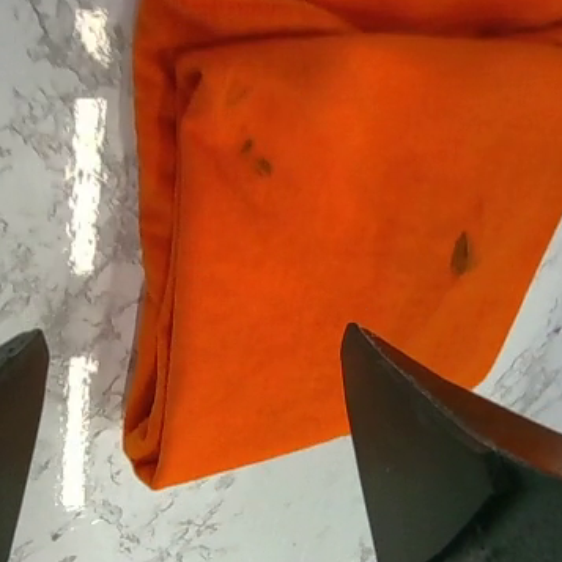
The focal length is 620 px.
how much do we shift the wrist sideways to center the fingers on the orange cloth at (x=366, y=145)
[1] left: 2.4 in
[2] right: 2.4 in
[2] right: 2.4 in
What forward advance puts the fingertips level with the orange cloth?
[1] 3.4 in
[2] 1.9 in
[1] 3.4 in
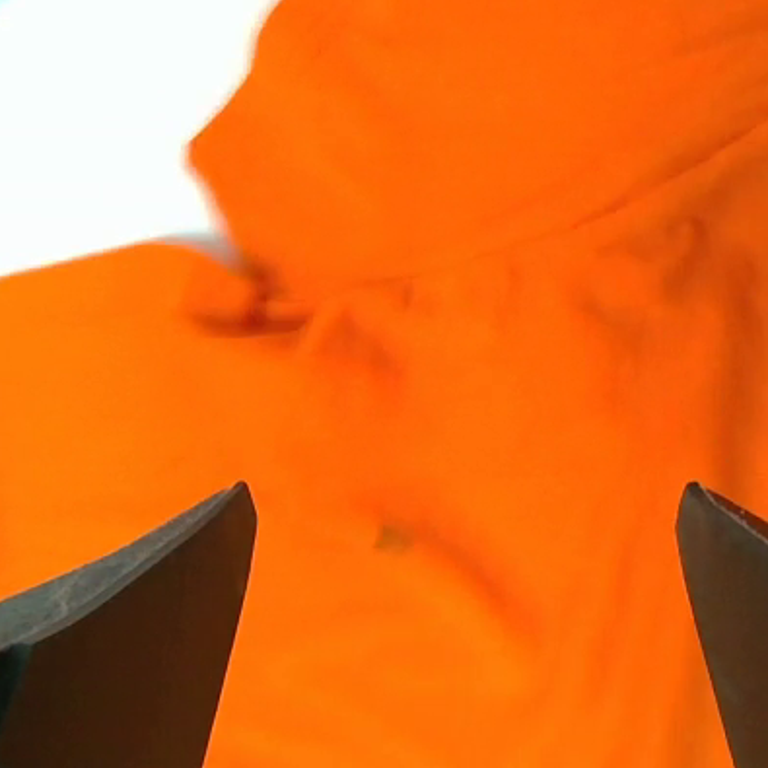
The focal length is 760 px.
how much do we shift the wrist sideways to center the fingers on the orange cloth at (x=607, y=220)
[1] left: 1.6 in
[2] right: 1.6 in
[2] right: 1.6 in
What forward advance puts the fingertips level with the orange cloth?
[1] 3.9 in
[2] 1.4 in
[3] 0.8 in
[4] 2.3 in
[1] 3.9 in
